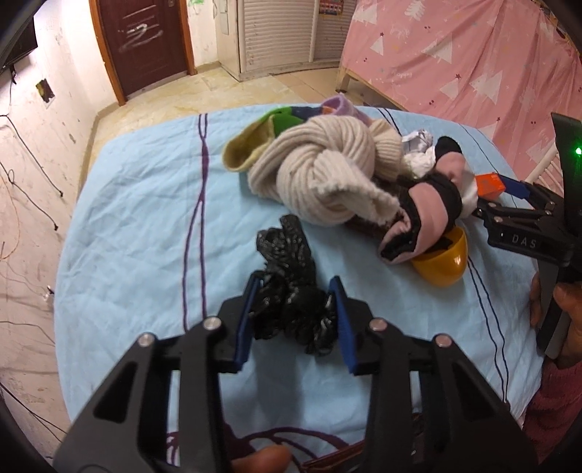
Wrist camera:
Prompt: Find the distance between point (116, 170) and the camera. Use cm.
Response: 16 cm

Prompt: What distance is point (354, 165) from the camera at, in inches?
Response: 4 in

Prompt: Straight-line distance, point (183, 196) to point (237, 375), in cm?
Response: 13 cm

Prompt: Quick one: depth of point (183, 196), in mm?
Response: 155 mm

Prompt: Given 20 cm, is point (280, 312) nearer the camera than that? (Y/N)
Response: Y

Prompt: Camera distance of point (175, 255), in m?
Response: 0.13 m

